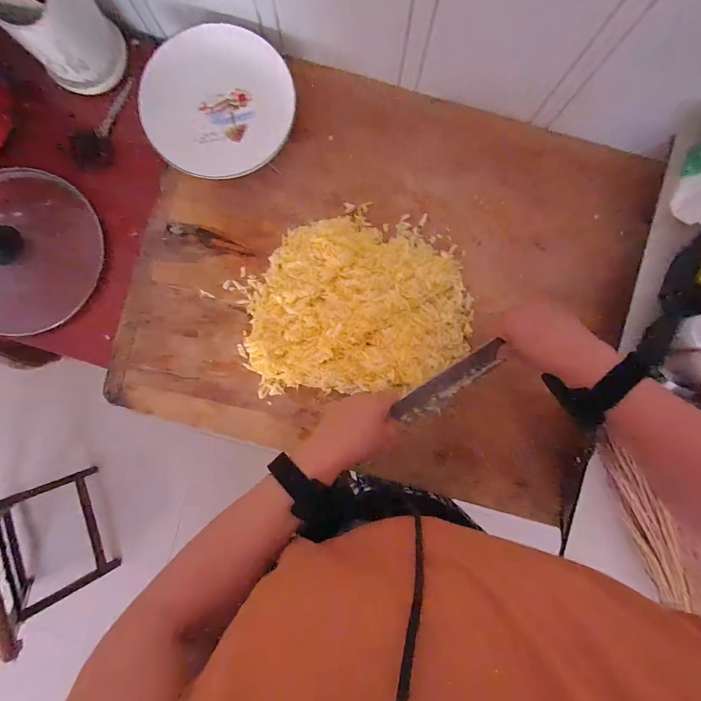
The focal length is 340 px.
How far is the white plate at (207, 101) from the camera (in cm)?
46.5
